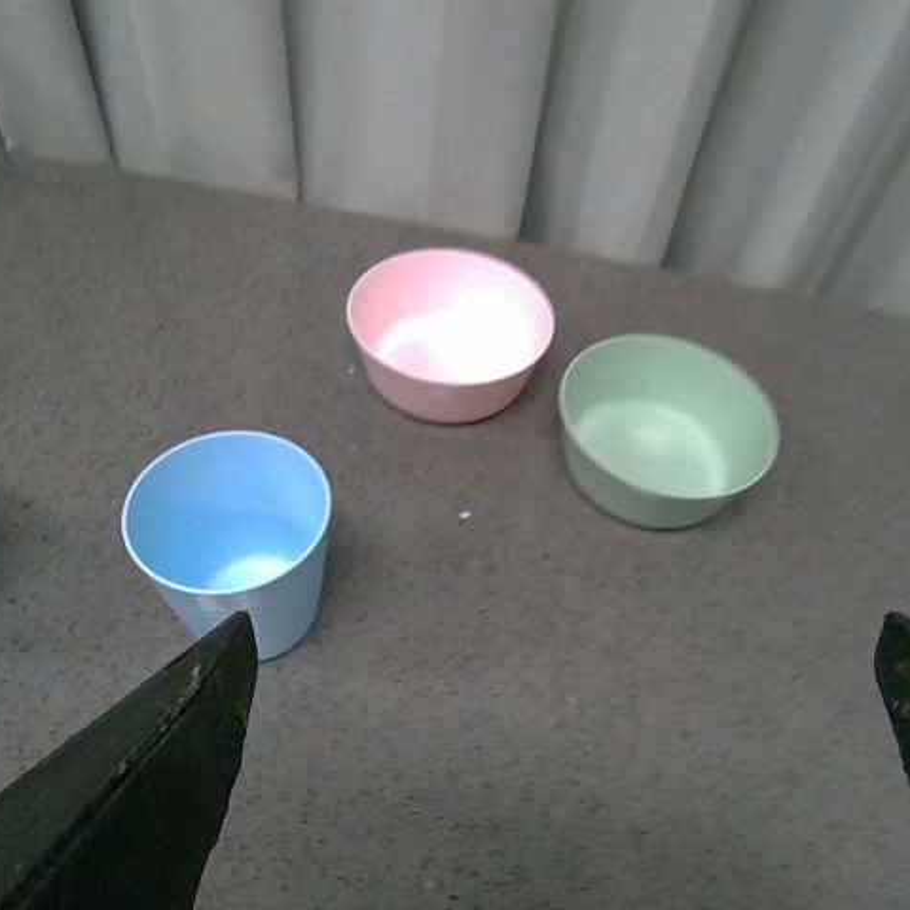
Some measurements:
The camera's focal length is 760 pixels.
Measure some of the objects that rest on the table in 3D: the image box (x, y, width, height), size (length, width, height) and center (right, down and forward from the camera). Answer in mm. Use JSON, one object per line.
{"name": "green bowl", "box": [559, 334, 220, 195], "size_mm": [114, 112, 43], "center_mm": [113, -9, 414]}

